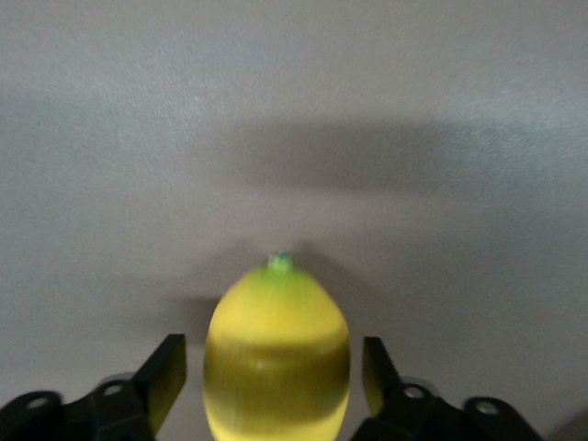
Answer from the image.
<question>Estimate the camera's range to the lemon at column 277, row 353. Answer in cm.</question>
<answer>12.7 cm</answer>
<question>What's the z-distance of pixel column 151, row 178 from the camera? Answer in cm.</question>
<answer>16.2 cm</answer>
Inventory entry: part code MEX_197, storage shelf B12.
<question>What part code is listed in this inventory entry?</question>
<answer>The part code is MEX_197.</answer>
<question>Report the point-to-point distance between pixel column 151, row 178 and the lemon at column 277, row 353. Answer in cm.</question>
<answer>9.6 cm</answer>
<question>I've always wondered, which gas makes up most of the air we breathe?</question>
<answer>Nitrogen</answer>
<question>In this picture, how far from the camera is pixel column 312, row 298? Answer in cm.</question>
<answer>14.3 cm</answer>
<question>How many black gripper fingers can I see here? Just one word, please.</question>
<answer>Two</answer>
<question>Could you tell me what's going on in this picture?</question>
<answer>A yellow, lemon-like object with a greenish tip sits in front of a plain greyish surface, with shadows falling around it.</answer>
